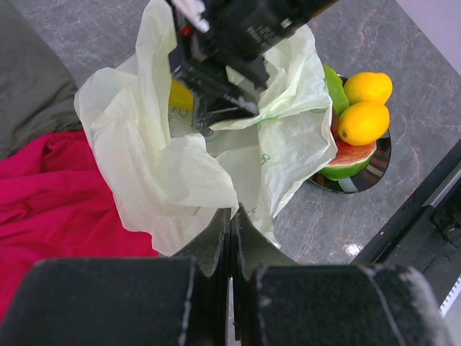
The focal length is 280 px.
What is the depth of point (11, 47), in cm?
35.7
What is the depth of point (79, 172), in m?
0.32
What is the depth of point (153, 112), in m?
0.22
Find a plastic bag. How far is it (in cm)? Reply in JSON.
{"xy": [170, 176], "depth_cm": 17.7}
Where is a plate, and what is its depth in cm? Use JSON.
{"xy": [369, 176], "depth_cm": 46.0}
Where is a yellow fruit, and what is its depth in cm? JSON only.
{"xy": [362, 124], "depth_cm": 40.5}
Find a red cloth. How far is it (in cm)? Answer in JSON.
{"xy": [58, 212], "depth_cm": 30.8}
